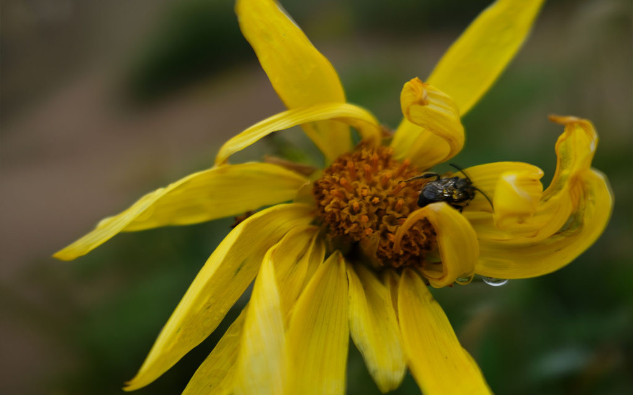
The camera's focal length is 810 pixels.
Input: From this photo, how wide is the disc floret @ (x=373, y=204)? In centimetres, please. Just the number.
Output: 1.4
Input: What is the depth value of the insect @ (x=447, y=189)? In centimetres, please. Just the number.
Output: 8.0
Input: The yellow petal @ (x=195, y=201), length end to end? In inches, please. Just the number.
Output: 1.0
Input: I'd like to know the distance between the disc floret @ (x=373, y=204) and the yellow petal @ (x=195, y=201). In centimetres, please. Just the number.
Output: 1.8
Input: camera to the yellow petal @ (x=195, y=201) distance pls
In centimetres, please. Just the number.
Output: 8.4
